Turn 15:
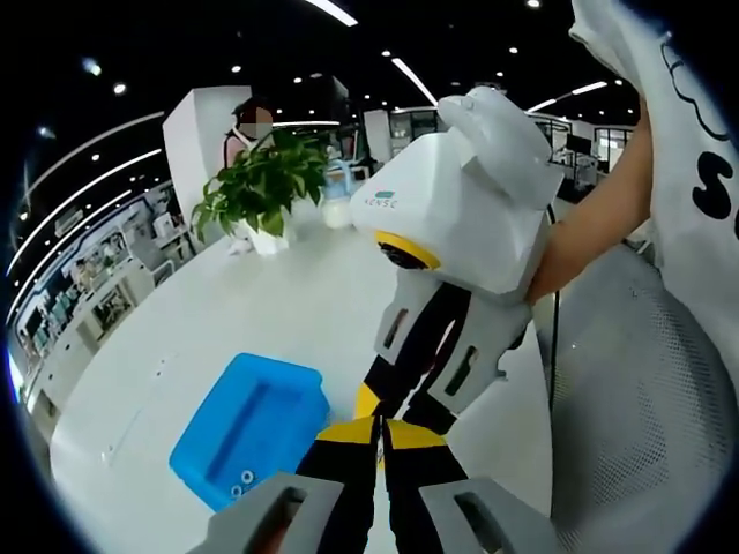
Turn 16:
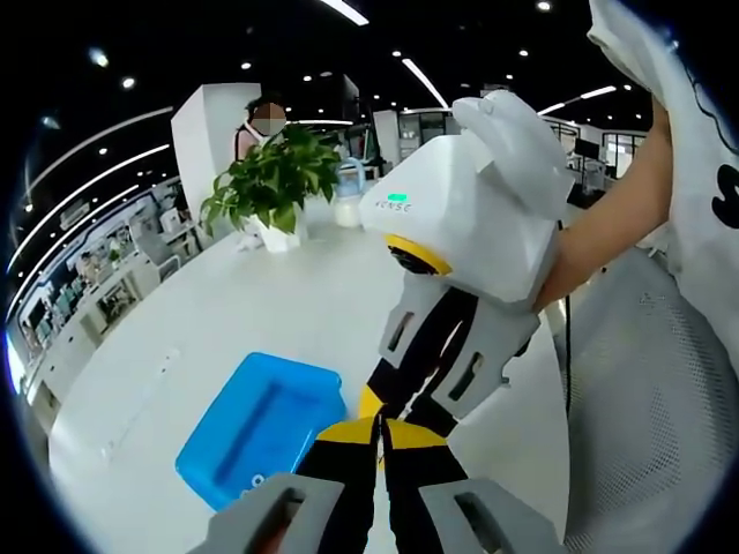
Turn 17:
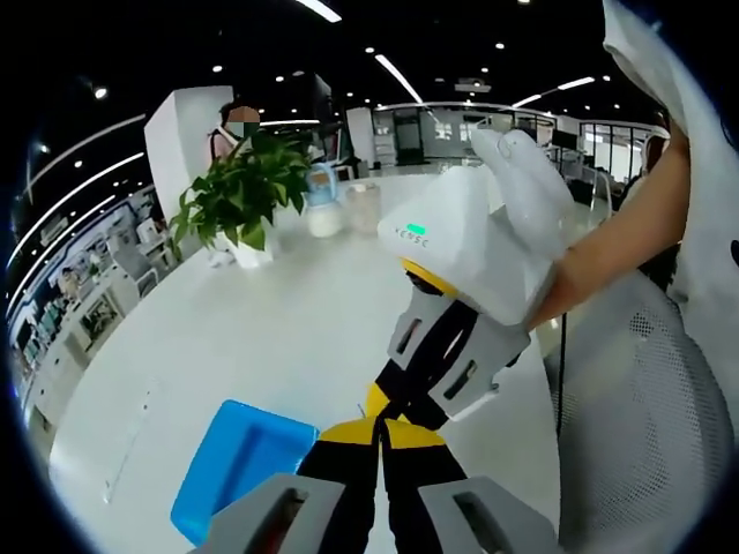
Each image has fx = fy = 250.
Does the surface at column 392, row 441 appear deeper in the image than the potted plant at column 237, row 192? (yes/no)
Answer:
no
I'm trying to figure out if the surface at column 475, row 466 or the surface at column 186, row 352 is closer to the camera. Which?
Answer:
The surface at column 475, row 466 is closest.
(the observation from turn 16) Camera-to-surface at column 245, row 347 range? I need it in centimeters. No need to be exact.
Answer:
That's 34 cm.
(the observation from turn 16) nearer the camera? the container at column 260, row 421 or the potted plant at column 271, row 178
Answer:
the container
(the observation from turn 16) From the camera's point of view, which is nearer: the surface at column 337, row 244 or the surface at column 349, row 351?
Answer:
The surface at column 349, row 351 sits closer.
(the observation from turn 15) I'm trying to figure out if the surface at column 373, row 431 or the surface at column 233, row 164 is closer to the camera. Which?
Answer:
That's the surface at column 373, row 431.
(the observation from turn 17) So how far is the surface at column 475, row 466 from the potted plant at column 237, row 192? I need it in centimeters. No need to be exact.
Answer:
About 58 cm.
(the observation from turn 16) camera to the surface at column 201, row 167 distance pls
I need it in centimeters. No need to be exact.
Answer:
Roughly 195 cm from the viewpoint.
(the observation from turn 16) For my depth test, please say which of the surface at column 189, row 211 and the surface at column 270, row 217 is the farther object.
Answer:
Looks like the surface at column 189, row 211.
